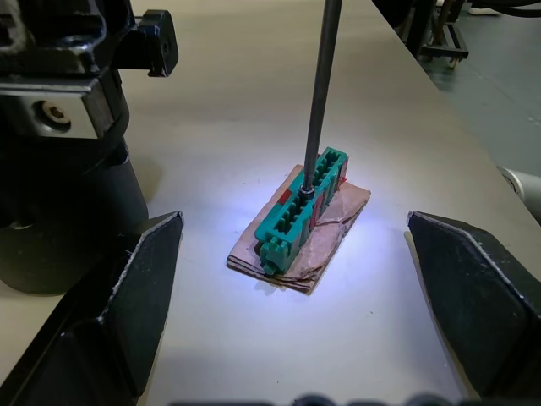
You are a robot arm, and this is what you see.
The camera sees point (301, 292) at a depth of ten centimetres.
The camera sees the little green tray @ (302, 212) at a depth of ten centimetres.
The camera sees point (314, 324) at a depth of nine centimetres.
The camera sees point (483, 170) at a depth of thirteen centimetres.
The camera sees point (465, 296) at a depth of seven centimetres.
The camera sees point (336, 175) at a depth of eleven centimetres.
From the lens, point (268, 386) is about eight centimetres away.
